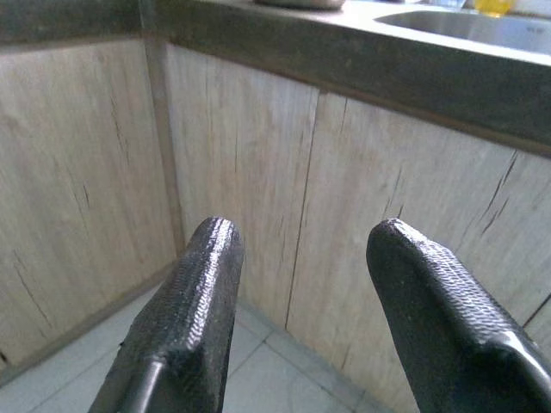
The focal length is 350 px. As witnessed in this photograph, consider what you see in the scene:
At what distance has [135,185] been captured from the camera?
854 millimetres

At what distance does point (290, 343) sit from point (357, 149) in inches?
24.51

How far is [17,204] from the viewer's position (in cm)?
66.9

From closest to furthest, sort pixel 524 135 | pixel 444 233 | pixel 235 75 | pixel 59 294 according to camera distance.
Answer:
pixel 524 135 < pixel 444 233 < pixel 235 75 < pixel 59 294

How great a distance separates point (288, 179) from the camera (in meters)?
0.667

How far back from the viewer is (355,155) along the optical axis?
54.4 centimetres

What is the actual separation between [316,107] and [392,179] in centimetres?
16.1

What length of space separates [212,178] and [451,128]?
1.810 ft

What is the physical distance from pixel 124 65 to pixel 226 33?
0.858ft

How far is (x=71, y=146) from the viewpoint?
699 mm

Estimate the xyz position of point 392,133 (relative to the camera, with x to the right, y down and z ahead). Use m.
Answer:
(0.163, -0.094, 0.487)

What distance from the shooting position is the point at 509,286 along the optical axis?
47.7 centimetres

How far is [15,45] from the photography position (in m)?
0.568

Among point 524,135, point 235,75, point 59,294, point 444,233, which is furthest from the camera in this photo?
point 59,294

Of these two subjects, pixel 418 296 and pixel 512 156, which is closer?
pixel 418 296

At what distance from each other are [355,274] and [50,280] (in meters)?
0.676

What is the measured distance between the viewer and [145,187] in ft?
2.892

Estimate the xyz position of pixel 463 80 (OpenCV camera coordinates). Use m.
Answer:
(0.211, -0.135, 0.390)

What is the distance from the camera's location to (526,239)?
1.427 feet

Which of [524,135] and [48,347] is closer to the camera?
[524,135]

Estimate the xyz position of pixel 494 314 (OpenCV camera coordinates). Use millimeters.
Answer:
(38, 20, 61)

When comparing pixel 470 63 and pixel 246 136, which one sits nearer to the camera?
pixel 470 63

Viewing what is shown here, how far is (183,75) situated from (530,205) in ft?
2.129
